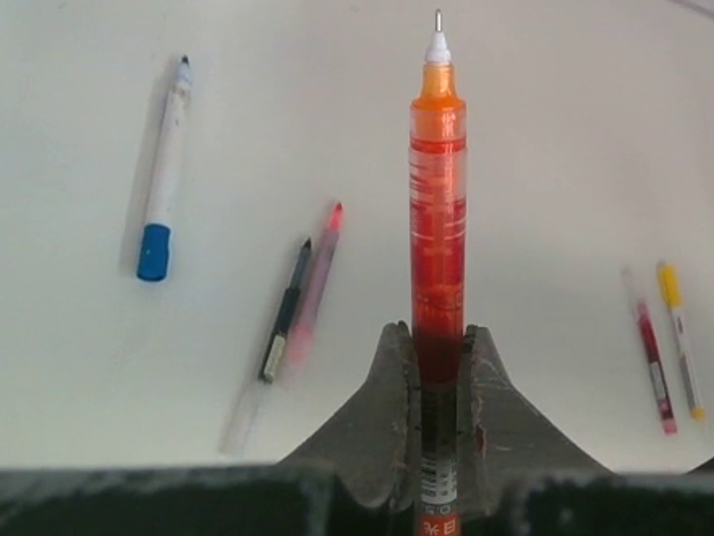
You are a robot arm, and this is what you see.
range to the black pen at pixel column 285, row 321 = 44.7 centimeters
the uncapped orange-red pen at pixel column 437, row 216 camera depth = 11.8 centimeters
camera-nearest of the yellow pen at pixel column 679, row 340 and the pink pen at pixel column 316, row 282 = the pink pen
